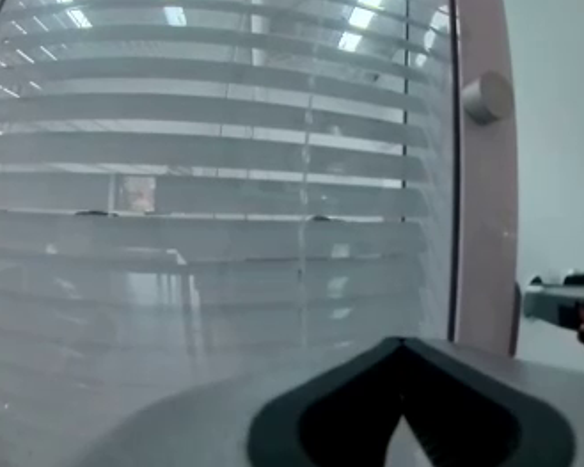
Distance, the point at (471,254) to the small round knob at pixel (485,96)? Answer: Roughly 9.6 centimetres in a straight line.
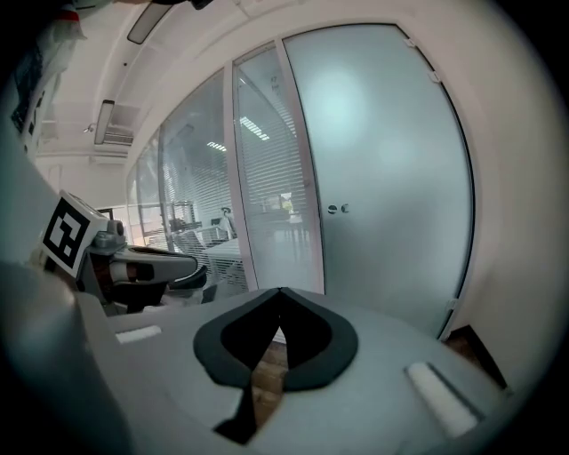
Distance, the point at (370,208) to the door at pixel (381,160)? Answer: Roughly 22.7 centimetres in a straight line.
